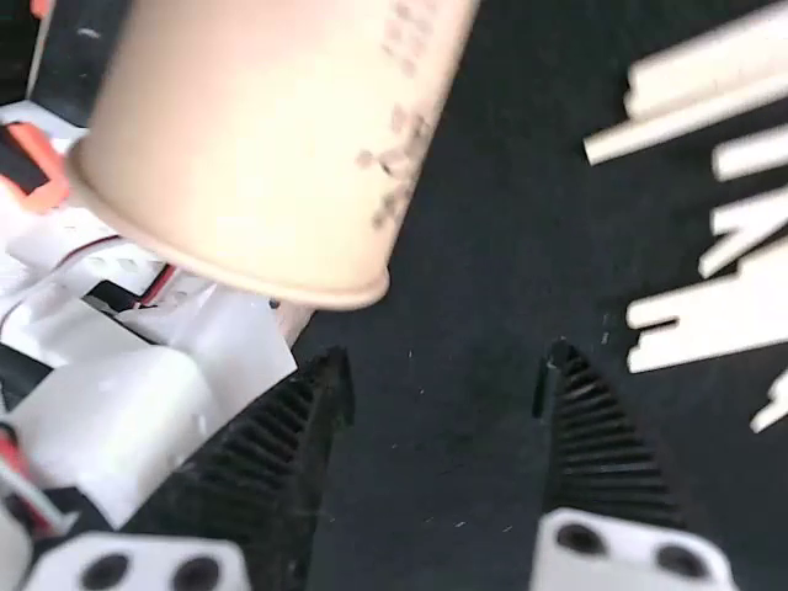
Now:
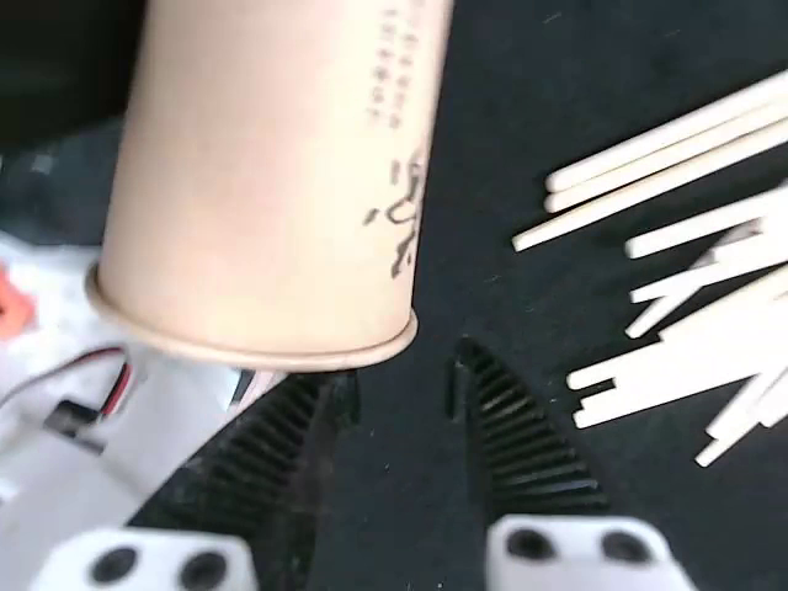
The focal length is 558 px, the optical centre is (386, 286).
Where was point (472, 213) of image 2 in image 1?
[543, 112]
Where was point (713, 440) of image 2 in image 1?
[777, 397]
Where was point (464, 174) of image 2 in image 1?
[540, 64]
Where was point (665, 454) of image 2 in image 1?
[722, 408]
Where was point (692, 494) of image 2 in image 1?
[745, 455]
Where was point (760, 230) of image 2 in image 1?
out of view
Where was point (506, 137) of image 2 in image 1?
[592, 22]
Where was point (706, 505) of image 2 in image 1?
[758, 468]
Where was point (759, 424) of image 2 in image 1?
out of view
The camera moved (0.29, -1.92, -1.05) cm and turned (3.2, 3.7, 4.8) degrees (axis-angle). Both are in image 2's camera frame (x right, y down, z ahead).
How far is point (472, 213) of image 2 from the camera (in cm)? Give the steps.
In image 1: (543, 112)
Lens distortion: small
Without the rotation = (543, 112) rotated by (-3.2, -3.7, -4.8) degrees = (489, 137)
Shift in y = 137 - 213 = -76 px
Pixels from centre = 137 - 286 = -149 px
Depth = (focal length · move down - pixels from centre · move ahead) / shift = (558 · (-1.92) - (-149) · (-1.05)) / (-76) = (-1071.36 - 156.45) / (-76) = -1227.81 / (-76) = 16.2 cm
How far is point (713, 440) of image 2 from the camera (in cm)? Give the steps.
In image 1: (777, 397)
Lens distortion: small
Without the rotation = (777, 397) rotated by (-3.2, -3.7, -4.8) degrees = (738, 394)
Shift in y = 394 - 440 = -46 px
Pixels from centre = 394 - 286 = 108 px
Depth = (focal length · move down - pixels from centre · move ahead) / shift = (558 · (-1.92) - 108 · (-1.05)) / (-46) = (-1071.36 - (-113.4)) / (-46) = -957.96 / (-46) = 20.8 cm
